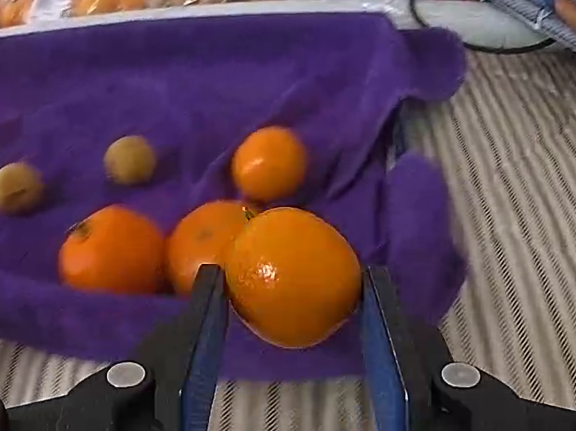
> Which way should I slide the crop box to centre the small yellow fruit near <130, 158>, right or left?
left
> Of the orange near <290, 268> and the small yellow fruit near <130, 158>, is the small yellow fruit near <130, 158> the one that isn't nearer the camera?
yes
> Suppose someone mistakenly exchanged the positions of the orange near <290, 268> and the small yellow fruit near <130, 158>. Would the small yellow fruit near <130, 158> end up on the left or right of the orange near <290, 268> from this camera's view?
right
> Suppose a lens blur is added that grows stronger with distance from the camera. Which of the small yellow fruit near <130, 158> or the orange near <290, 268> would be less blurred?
the orange
